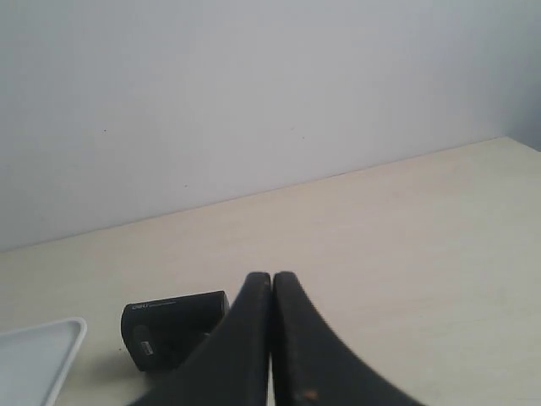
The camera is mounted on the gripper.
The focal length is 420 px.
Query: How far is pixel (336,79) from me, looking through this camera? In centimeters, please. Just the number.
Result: 62.1
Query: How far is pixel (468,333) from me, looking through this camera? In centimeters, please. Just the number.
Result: 34.8
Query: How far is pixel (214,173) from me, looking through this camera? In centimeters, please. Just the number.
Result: 66.8
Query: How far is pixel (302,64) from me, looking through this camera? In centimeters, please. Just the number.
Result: 60.7
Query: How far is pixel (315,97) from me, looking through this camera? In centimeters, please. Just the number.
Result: 63.1
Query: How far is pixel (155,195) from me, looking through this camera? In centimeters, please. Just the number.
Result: 67.4
